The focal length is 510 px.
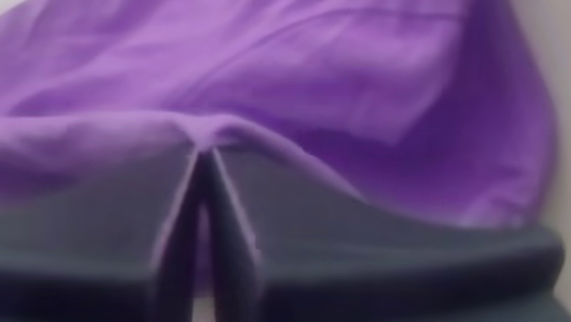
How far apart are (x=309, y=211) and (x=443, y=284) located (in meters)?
0.021

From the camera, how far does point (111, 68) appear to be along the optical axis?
26.3cm

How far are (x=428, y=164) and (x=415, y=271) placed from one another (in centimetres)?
15.7

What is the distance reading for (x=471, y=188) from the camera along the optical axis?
0.188 meters

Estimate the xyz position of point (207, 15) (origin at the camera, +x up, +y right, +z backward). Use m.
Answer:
(0.066, -0.036, -0.223)

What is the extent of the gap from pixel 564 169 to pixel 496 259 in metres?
0.163

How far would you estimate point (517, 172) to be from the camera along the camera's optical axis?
178 millimetres

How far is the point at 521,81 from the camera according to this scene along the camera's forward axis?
0.600 feet

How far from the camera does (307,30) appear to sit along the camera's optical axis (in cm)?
16.4

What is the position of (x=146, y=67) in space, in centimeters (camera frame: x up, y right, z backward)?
(4.6, -6.9, -24.4)

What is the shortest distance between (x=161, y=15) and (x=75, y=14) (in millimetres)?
107

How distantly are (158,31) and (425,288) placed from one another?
0.757 feet

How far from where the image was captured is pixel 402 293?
0.155ft

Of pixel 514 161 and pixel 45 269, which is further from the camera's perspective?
pixel 514 161

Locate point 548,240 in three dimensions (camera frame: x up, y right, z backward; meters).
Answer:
(-0.010, 0.028, -0.050)

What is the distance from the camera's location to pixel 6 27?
0.410 metres

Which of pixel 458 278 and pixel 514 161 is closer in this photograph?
pixel 458 278

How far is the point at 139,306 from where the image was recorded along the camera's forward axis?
0.144 ft

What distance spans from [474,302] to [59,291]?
1.58 inches

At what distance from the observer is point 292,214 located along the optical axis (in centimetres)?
6.3
